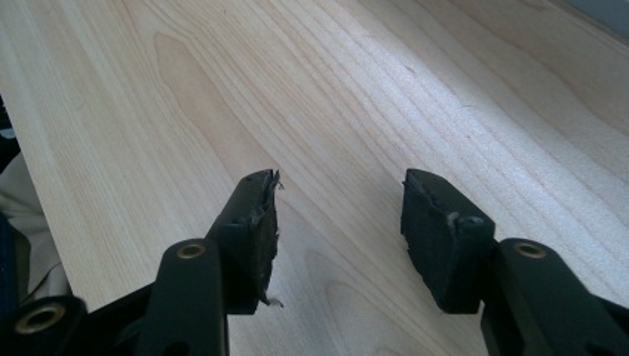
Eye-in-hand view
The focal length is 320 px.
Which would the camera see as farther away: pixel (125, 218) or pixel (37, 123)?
Pixel (37, 123)
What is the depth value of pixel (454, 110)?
12.4cm
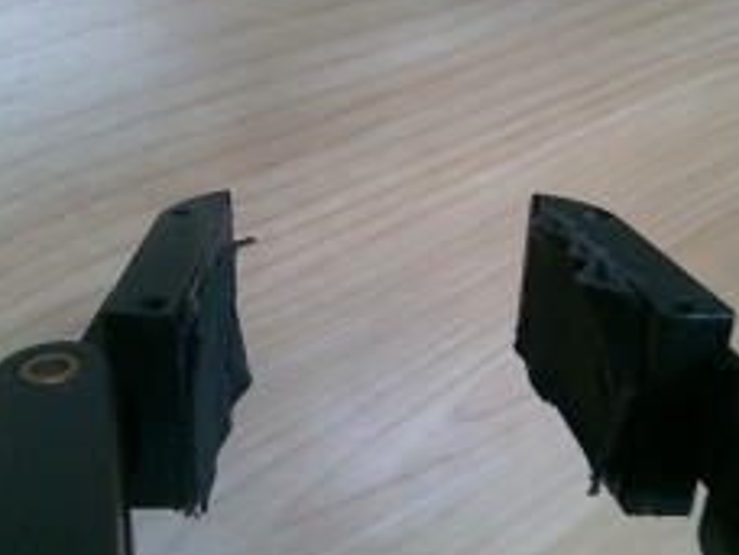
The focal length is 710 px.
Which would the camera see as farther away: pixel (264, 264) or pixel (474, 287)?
Pixel (474, 287)
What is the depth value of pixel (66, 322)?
12.8cm
